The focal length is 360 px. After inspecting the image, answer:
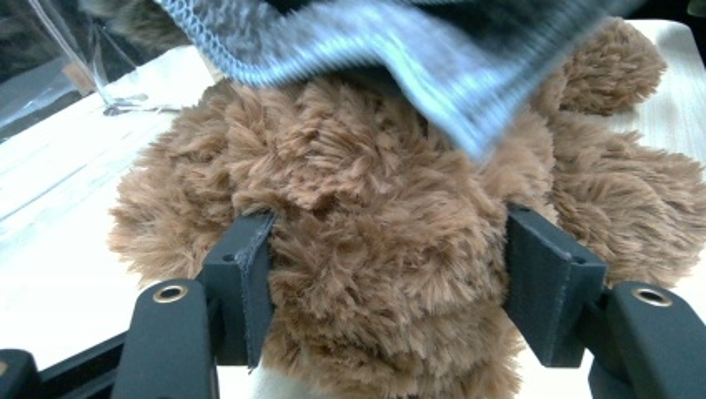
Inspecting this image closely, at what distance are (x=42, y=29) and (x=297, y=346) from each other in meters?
0.418

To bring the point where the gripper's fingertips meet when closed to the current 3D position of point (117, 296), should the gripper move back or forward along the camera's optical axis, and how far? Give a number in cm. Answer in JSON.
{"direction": "forward", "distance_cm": 8.8}

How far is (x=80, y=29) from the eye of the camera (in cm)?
31.1

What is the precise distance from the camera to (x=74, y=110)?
0.404 metres

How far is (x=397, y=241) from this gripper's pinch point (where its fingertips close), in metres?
0.036

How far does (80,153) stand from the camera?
0.327 metres

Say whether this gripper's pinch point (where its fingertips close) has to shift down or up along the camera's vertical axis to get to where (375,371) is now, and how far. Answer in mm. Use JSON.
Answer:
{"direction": "down", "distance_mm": 32}

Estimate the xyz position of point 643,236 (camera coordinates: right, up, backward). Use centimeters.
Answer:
(13.2, -1.7, -16.4)

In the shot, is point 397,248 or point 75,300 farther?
point 75,300

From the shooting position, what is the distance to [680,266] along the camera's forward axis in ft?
0.533

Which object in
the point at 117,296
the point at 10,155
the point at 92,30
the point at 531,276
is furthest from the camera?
the point at 10,155

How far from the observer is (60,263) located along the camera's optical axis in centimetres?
22.8

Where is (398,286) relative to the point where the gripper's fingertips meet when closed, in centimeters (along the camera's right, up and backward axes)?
(0.0, -1.2, 3.4)

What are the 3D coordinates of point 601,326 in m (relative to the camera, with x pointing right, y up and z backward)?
(0.044, -0.022, -0.063)

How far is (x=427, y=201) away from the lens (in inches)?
3.16

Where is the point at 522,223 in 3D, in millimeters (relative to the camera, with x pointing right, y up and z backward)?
(38, -5, -81)

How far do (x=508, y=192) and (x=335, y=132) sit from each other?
4.4 cm

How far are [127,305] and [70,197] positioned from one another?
0.141 metres

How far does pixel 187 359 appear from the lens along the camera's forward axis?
48 millimetres

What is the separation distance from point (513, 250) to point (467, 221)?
0.015 m

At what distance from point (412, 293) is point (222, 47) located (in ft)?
0.289

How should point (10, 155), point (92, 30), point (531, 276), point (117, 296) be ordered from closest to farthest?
1. point (531, 276)
2. point (117, 296)
3. point (92, 30)
4. point (10, 155)

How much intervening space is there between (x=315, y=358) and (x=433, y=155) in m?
0.054

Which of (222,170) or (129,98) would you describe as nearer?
(222,170)

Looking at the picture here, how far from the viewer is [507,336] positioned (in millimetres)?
87

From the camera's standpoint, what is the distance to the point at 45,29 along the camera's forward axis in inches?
13.13
